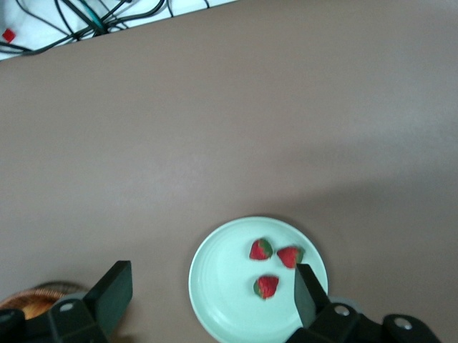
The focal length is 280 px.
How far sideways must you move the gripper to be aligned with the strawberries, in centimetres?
Right: 5.2 cm
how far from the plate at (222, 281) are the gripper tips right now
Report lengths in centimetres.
27.9 cm
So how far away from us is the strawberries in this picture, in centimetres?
38.8 cm
